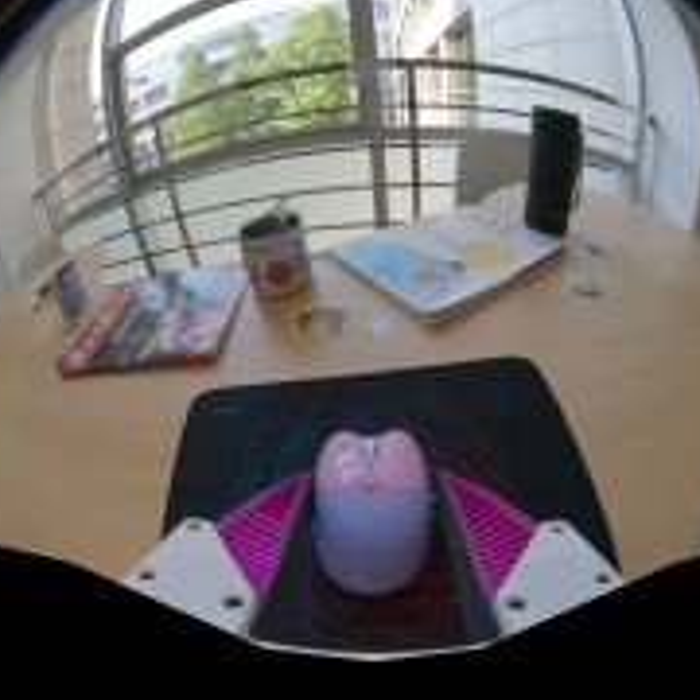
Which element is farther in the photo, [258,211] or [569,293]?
[258,211]

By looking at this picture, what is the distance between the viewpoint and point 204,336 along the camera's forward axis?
0.34m

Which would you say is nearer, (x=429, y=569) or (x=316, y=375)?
(x=429, y=569)

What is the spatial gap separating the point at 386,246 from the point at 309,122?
54.22 inches

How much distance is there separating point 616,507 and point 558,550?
15.4 cm

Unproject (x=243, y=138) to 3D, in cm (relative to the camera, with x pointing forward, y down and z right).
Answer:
(141.3, -106.6, -56.0)

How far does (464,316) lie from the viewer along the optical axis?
32.3 centimetres

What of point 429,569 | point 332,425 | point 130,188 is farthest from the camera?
point 130,188

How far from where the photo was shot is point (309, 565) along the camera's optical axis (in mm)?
169

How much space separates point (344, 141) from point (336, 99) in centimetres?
23.3

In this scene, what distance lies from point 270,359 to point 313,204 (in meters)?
1.54

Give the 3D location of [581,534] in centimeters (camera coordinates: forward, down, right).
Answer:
(15.2, 11.7, 14.3)

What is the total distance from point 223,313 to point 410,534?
0.31 m

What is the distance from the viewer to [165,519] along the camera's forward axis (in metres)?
0.20

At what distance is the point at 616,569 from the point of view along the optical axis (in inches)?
4.84

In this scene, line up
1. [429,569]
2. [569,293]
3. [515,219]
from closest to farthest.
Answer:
1. [429,569]
2. [569,293]
3. [515,219]

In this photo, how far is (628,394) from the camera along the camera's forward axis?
22.3 centimetres

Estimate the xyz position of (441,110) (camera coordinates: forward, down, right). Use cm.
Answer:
(124.2, -111.0, 39.9)

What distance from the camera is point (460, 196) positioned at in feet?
3.46

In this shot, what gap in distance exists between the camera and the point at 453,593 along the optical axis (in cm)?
14.6

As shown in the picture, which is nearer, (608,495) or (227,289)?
(608,495)

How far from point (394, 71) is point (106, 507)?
1.70 metres

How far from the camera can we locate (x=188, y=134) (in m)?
1.36
